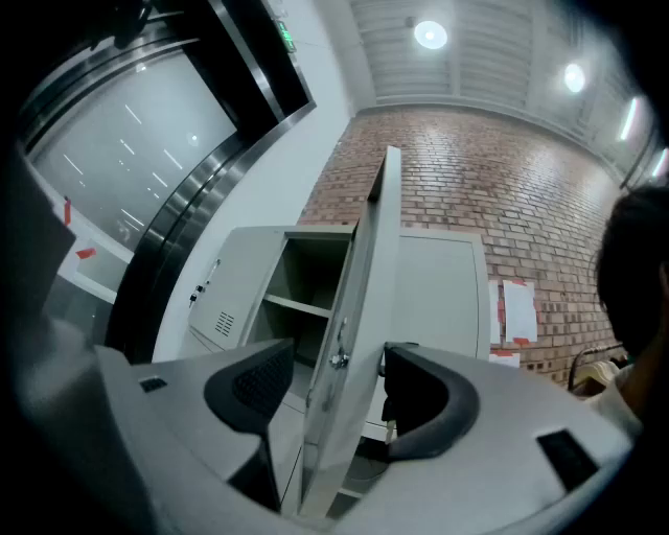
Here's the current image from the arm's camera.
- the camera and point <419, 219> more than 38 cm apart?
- Yes
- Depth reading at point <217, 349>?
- ~37.8 cm
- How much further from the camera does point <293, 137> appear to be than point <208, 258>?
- ~41.3 cm
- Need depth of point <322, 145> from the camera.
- ~140.2 cm
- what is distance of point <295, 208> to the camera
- ~112.3 cm
